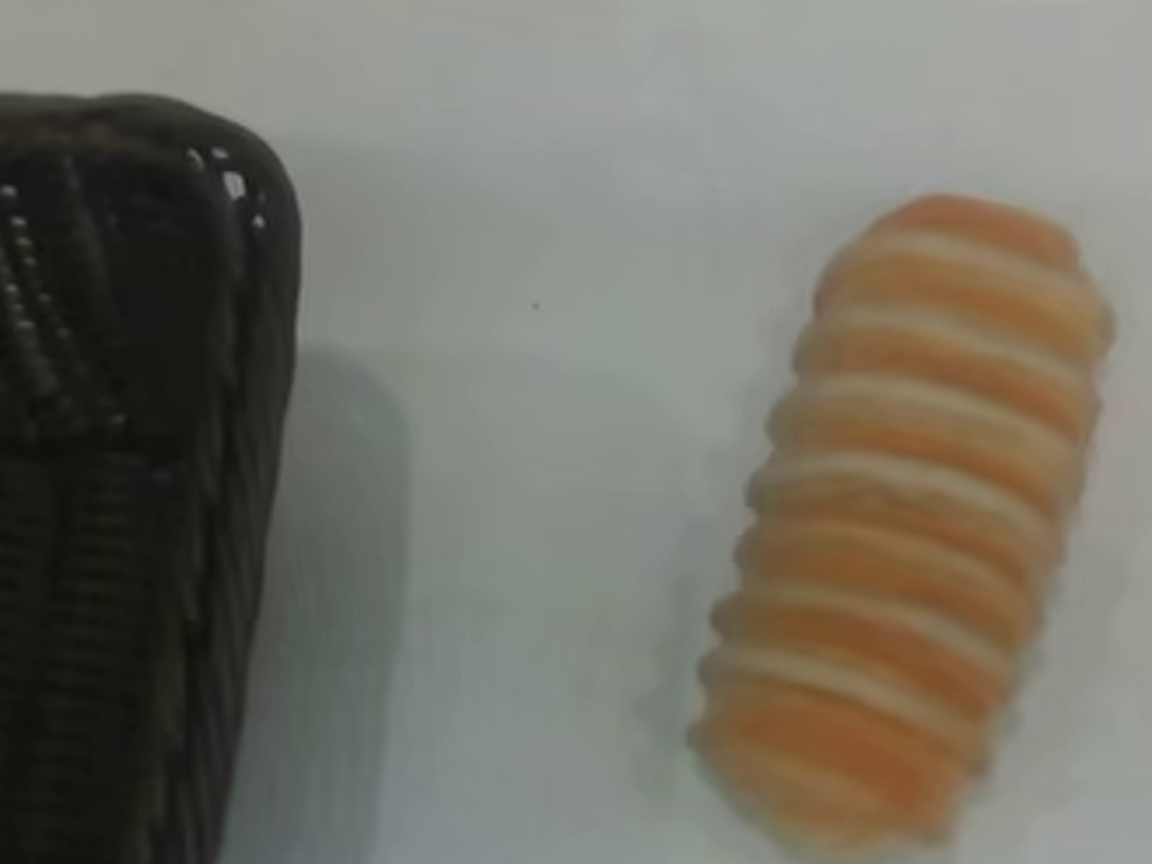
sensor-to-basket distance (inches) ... 15
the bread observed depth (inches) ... 16
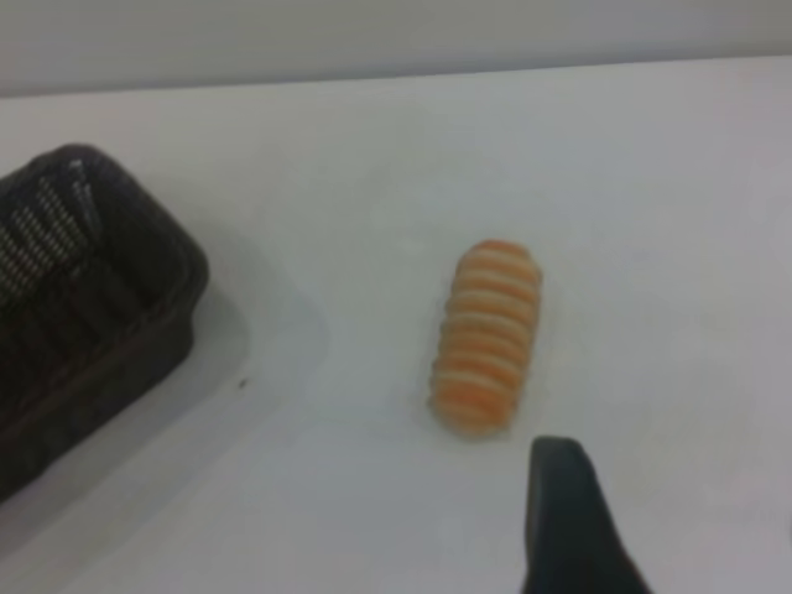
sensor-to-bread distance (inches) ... 19
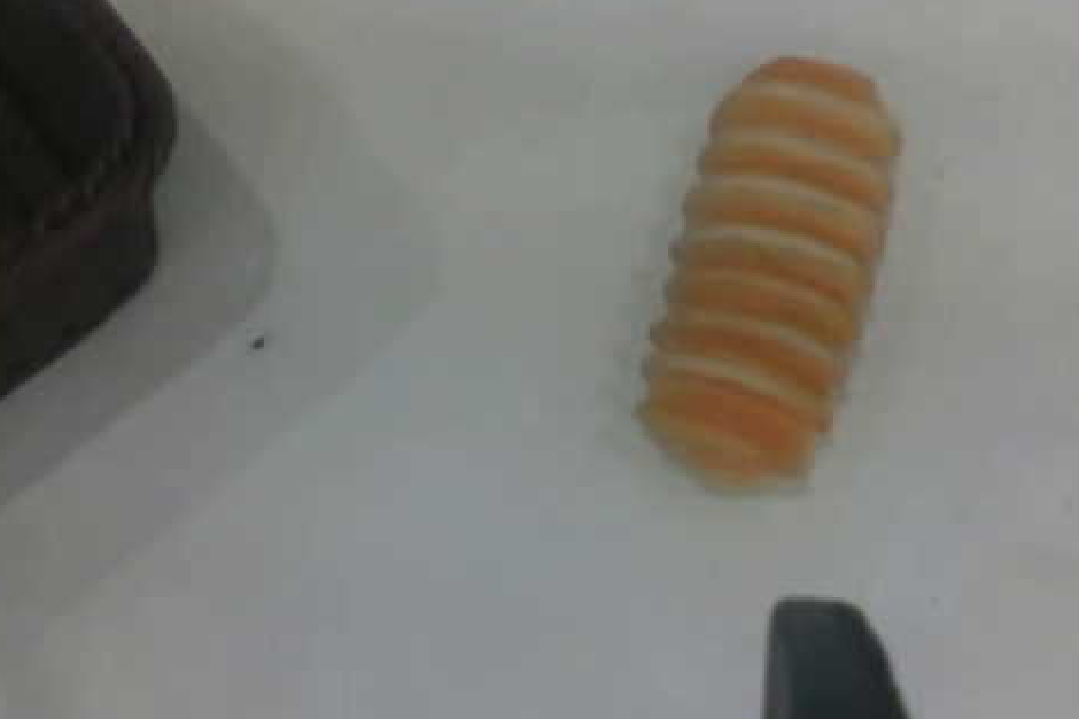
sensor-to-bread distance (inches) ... 16
